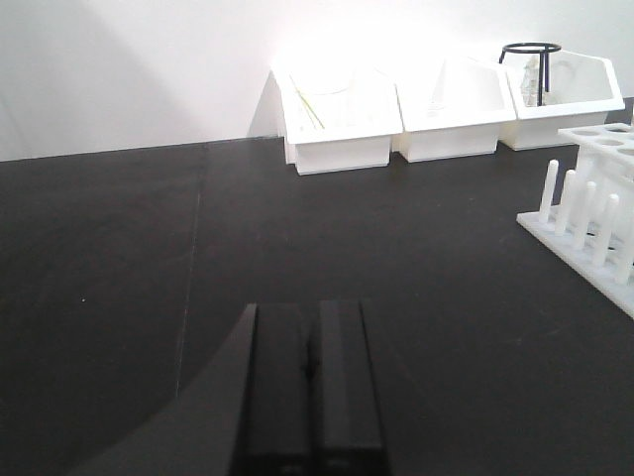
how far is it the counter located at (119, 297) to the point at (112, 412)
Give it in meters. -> 0.137 meters or so.
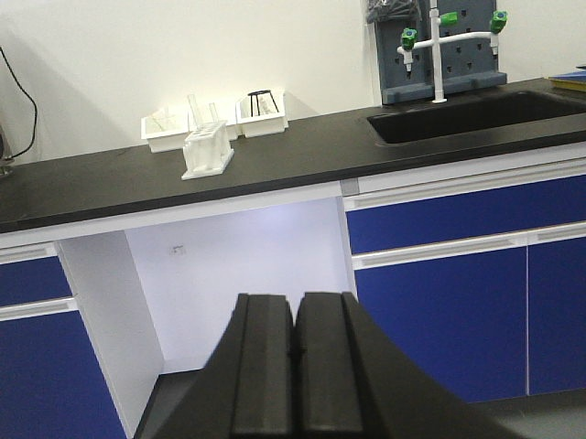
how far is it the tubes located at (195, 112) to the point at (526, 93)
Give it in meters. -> 1.052 meters or so.
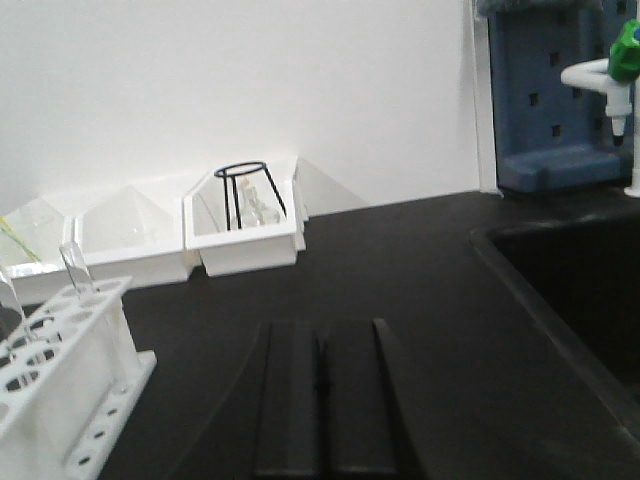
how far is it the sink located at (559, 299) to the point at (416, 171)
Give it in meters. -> 0.315 meters or so.
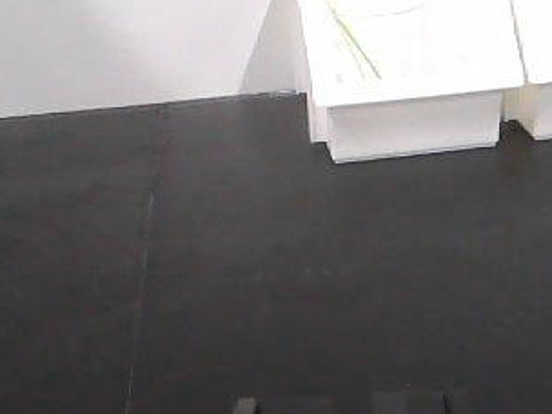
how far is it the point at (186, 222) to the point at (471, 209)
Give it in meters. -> 0.191 meters or so.
